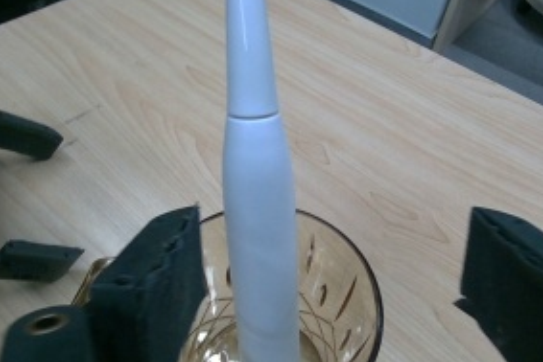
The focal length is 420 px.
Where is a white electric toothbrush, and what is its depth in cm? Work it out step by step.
Position in the image: (258, 177)
Edge pixels: (226, 205), (295, 199)
Span in pixels = √((295 − 226)² + (205 − 199)²) = 69 px
Actual span ≈ 2.1 cm
Distance = focal length × actual span ÷ span in pixels = 420 × 2.1 ÷ 69 = 12.8 cm
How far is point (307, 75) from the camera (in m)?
0.356
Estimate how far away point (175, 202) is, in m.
0.270
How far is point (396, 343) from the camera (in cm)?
23.0
